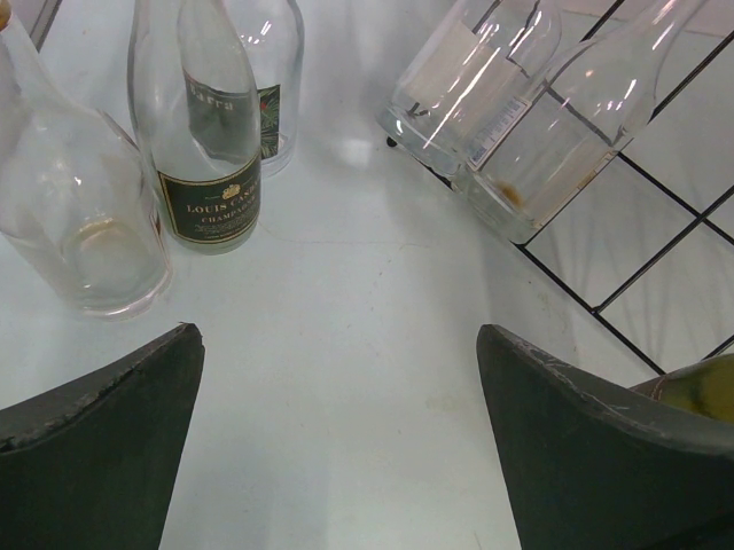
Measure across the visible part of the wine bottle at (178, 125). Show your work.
Physical size ≈ 7.5 cm
Edge pixels: (135, 128), (258, 122)
Apparent size = √((258 - 135)² + (128 - 122)²) = 123 px
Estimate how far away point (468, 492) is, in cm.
36.2
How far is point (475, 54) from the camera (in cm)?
41.8
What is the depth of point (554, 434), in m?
0.095
